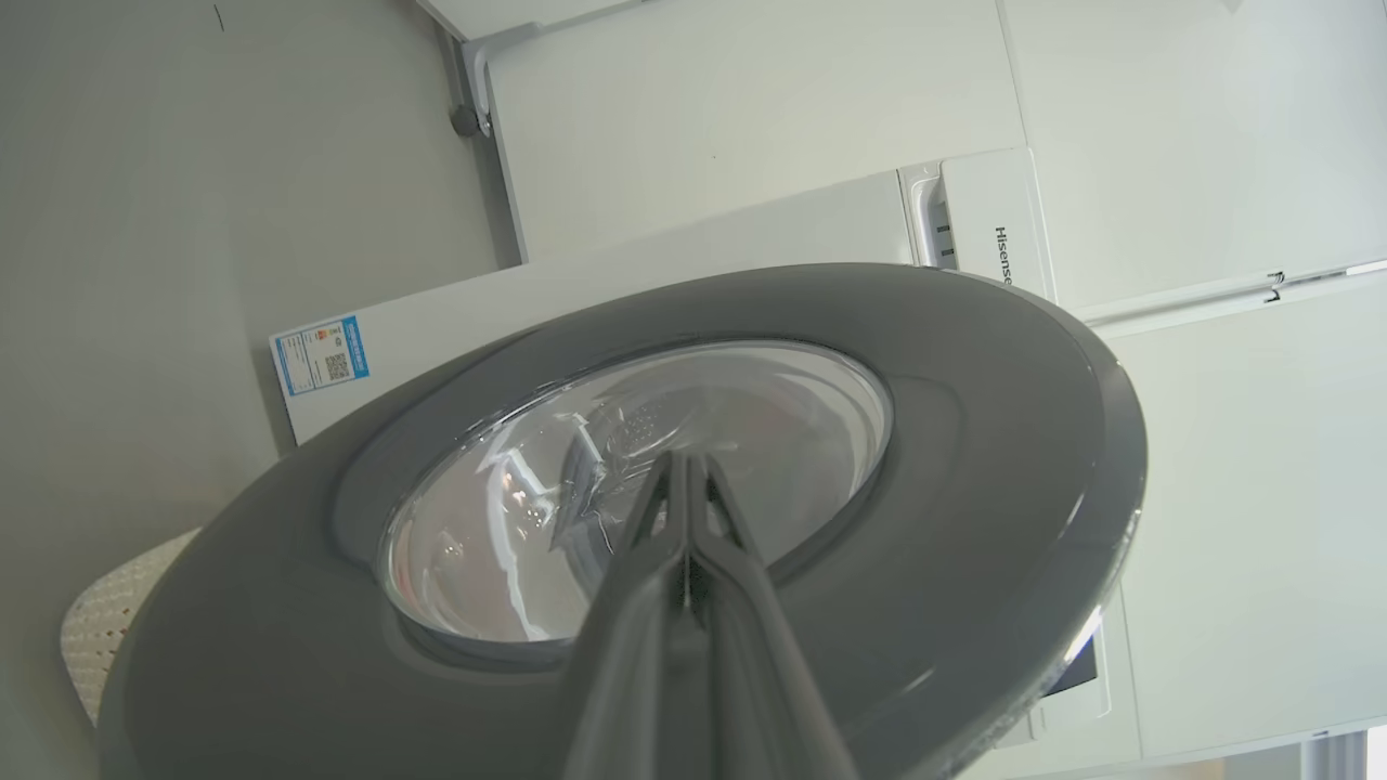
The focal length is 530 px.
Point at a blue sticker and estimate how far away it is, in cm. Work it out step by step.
Position in the image: (321, 353)
Endpoints: (279, 366), (362, 345)
Size in the image = √((362 − 279)² + (366 − 345)²) = 86 px
True size ≈ 8.8 cm
Distance from the camera = focal length × true size ÷ size in the image = 530 × 8.8 ÷ 86 = 54.2 cm
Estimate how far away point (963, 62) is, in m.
0.946
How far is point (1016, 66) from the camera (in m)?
0.932
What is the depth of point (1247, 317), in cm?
88.9
